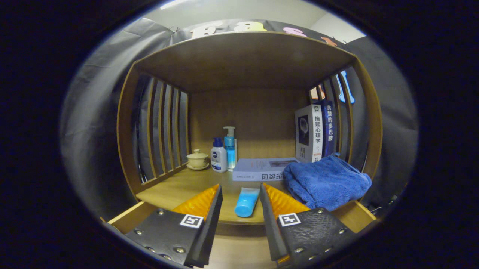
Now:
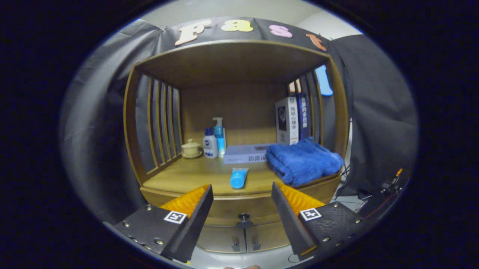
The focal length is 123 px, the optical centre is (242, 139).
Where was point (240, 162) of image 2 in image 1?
[252, 180]
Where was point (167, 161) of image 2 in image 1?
[168, 172]
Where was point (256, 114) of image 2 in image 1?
[273, 123]
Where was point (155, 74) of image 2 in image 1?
[158, 74]
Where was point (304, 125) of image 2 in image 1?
[330, 139]
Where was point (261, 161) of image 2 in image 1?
[276, 180]
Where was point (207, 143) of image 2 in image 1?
[215, 155]
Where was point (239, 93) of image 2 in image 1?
[255, 100]
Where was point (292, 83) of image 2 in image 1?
[313, 89]
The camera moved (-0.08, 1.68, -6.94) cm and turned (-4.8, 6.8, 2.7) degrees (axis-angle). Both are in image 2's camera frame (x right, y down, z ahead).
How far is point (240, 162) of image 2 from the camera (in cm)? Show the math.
Match in image 1: (252, 180)
Lens distortion: too large to triangulate
Depth by eye ≈ 41.6 cm
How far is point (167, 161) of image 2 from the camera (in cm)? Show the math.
Match in image 1: (168, 172)
Lens distortion: too large to triangulate
Depth by eye ≈ 38.5 cm
